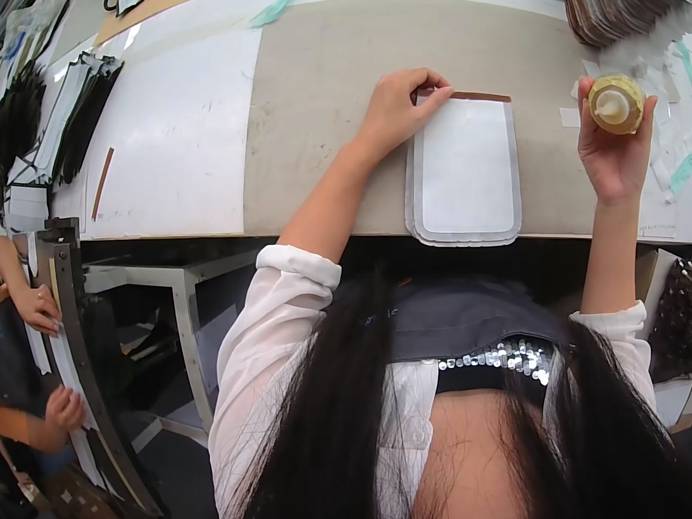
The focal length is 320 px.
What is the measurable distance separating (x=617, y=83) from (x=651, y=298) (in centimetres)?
44.5

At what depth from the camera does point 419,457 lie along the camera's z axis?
158 millimetres

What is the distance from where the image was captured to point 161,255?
105.0 cm

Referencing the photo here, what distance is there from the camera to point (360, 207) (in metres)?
0.395

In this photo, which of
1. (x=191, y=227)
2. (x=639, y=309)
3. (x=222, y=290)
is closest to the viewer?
(x=639, y=309)

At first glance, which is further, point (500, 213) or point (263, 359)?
point (500, 213)

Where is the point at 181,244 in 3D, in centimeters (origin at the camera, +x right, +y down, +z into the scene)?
(-60.3, -4.7, 103.0)

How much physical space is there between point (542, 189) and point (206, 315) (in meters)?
0.671

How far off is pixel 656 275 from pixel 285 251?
615 millimetres

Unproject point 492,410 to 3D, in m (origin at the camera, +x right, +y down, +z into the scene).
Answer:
(0.107, 0.117, 0.202)

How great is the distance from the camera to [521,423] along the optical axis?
183mm

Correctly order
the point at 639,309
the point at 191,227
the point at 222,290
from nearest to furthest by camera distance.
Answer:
1. the point at 639,309
2. the point at 191,227
3. the point at 222,290

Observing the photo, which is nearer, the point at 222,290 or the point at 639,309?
the point at 639,309

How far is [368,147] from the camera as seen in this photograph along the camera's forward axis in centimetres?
33.3

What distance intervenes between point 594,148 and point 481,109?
0.148m

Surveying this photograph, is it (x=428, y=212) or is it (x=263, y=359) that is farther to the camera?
(x=428, y=212)

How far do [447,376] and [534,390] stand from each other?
74 millimetres

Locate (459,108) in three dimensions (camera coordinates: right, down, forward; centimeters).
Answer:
(13.3, -18.6, 33.5)

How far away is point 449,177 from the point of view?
346mm

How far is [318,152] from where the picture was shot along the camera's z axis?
0.397m

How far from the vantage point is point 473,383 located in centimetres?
22.3

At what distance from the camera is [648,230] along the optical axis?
13.02 inches

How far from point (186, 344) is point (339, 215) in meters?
0.465
